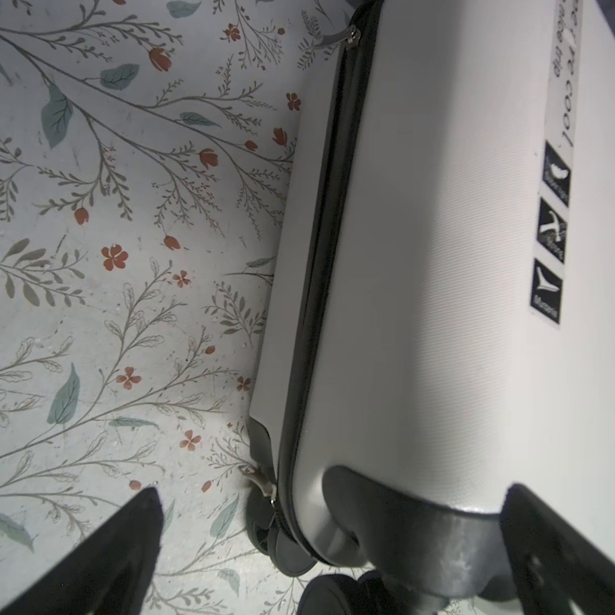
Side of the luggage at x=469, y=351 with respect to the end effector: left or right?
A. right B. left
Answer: A
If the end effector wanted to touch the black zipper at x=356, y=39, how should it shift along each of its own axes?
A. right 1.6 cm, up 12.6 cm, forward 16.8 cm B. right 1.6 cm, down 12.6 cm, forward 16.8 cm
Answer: A
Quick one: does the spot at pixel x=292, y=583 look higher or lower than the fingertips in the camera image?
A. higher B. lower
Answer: B
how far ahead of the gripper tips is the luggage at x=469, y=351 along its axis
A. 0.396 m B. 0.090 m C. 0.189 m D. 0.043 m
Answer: D
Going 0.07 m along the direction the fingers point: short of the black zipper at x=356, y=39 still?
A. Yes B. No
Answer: A
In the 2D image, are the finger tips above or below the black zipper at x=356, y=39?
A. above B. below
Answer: B
